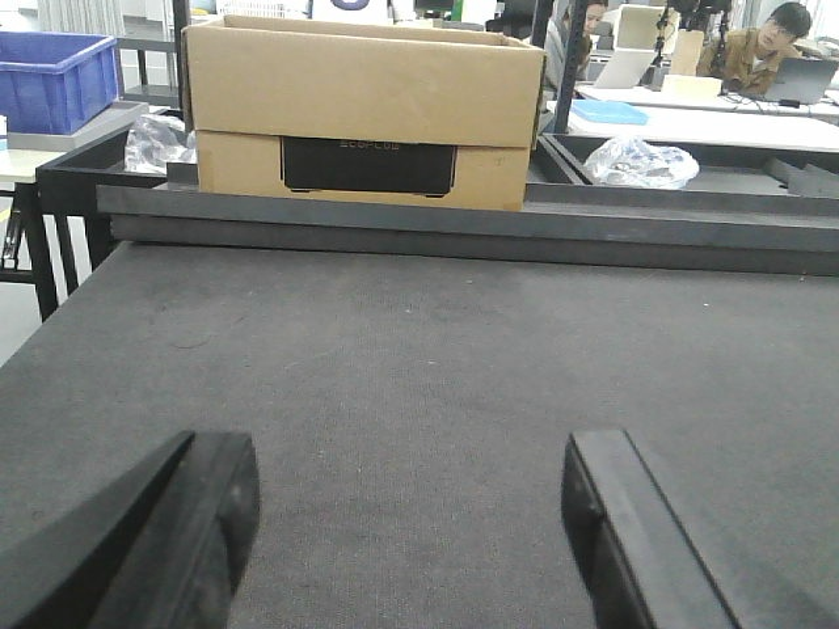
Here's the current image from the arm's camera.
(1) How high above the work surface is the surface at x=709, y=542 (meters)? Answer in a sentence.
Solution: Its height is 0.313 m.
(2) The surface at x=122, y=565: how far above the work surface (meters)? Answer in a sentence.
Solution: It's 0.310 m up.
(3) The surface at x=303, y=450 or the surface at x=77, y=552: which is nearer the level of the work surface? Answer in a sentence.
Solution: The surface at x=303, y=450 is lower.
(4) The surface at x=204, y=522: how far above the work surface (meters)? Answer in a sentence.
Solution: Its height is 0.309 m.
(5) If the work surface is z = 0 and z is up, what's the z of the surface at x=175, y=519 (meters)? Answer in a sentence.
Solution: It's 0.308 m up.
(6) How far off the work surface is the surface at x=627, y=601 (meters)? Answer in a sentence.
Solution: It's 0.311 m up.
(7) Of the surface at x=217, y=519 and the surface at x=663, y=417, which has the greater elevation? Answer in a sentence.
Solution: It's the surface at x=217, y=519.
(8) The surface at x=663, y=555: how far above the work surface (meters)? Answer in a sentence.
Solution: It's 0.314 m up.
